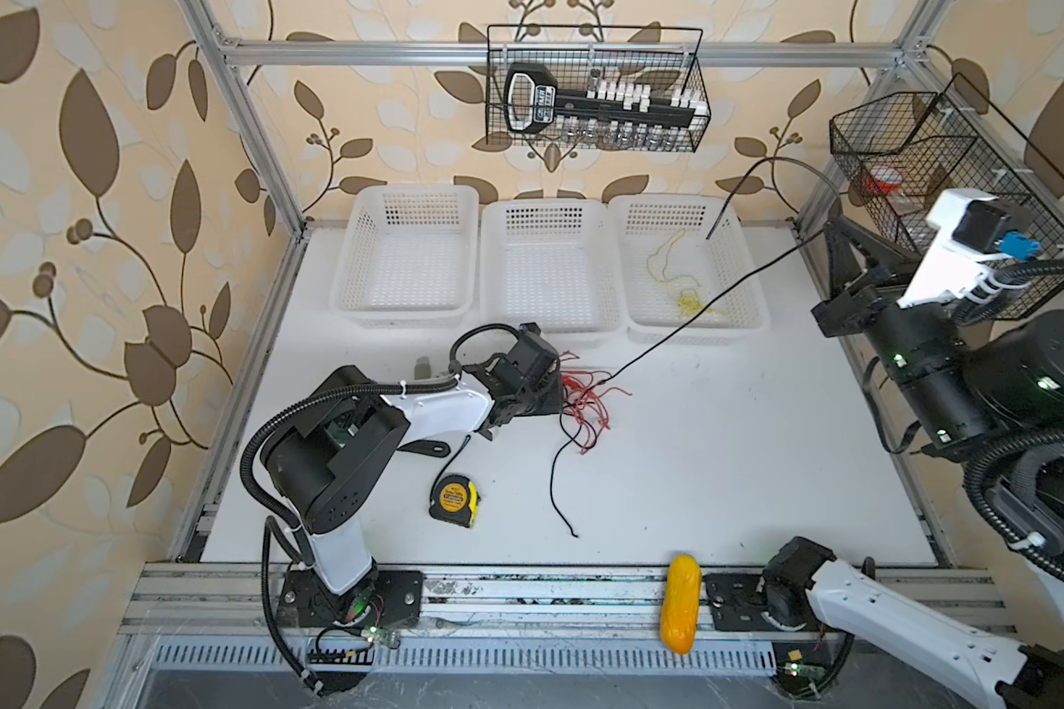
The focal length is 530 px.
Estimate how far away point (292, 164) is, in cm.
114.4
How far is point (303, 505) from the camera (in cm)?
46.6
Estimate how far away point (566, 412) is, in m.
0.89
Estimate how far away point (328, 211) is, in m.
1.22
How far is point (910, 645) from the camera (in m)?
0.53
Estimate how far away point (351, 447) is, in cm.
47.7
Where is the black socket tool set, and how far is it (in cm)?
(534, 101), 85.6 cm
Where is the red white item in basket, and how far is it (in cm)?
(885, 180), 81.4 cm
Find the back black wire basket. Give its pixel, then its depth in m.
(549, 87), 0.834 m
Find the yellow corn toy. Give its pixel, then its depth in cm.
(682, 586), 73.4 cm
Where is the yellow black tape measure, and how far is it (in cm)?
(455, 500), 81.3 cm
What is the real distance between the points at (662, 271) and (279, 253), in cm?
85.9
